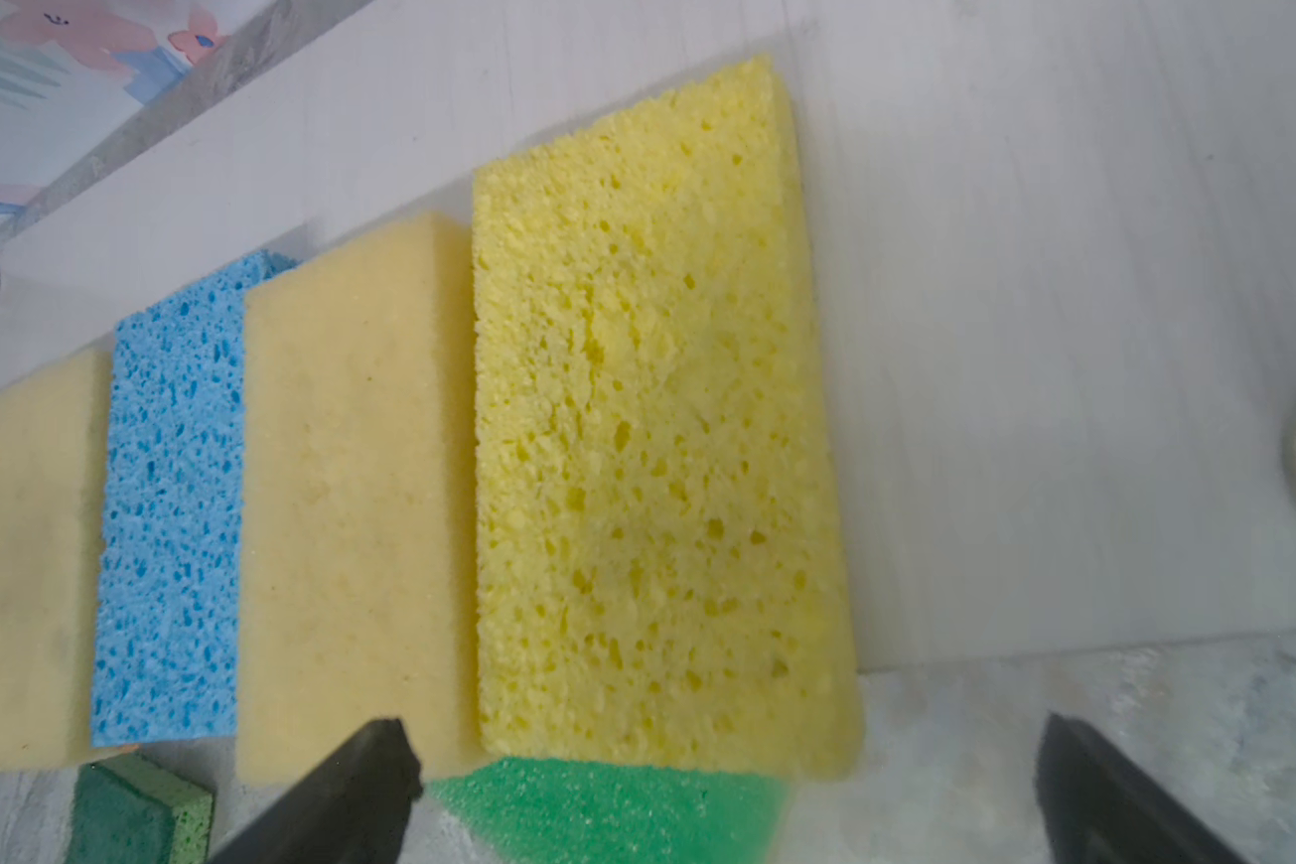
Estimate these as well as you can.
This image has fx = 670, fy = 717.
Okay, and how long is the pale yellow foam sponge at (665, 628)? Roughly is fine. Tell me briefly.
12 centimeters or so.
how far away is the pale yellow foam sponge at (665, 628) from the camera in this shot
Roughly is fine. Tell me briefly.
About 12 centimeters.
